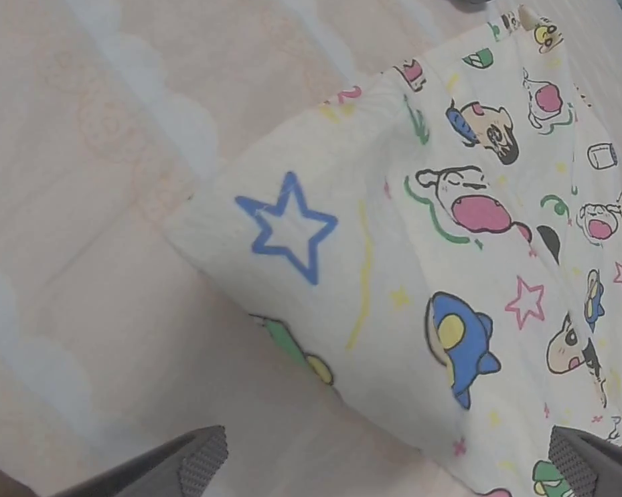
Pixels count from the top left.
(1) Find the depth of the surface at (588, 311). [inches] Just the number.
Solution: 8.0
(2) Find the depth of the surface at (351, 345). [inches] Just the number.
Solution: 4.4
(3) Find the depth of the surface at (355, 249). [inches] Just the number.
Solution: 4.4
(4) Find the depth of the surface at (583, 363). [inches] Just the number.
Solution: 6.3
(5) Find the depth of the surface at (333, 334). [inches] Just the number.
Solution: 4.4
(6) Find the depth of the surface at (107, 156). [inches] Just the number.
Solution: 4.0
